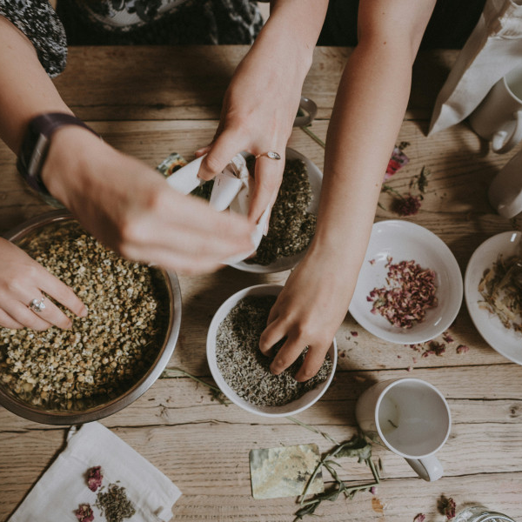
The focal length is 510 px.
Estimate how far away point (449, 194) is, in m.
0.712
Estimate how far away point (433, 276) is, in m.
0.657
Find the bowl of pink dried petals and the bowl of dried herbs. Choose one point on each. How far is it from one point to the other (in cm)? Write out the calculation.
Bowl of pink dried petals: at (407, 284), depth ≈ 65.6 cm
Bowl of dried herbs: at (90, 342), depth ≈ 59.5 cm
Gap in the image plane ≈ 39.8 cm
Depth gap = 65.6 - 59.5 = 6.1 cm
Straight-line distance = sqrt(gap in the image plane^2 + depth gap^2) = sqrt(39.8^2 + 6.1^2) = 40.3 cm
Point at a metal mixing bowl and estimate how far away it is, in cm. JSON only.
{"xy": [62, 414], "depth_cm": 54.4}
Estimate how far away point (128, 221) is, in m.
0.371
